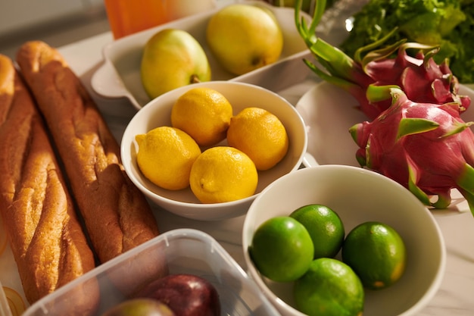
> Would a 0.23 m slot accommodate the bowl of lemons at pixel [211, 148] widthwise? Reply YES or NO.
YES
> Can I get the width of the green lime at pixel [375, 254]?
Close to 0.06 m.
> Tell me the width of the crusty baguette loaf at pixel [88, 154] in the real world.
0.05 m or so.
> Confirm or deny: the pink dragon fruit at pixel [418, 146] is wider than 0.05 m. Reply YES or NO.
YES
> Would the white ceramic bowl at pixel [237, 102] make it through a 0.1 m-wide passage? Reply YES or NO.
NO
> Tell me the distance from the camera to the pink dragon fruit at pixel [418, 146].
0.64 m.
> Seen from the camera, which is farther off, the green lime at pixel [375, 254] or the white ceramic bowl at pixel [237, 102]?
The white ceramic bowl is more distant.
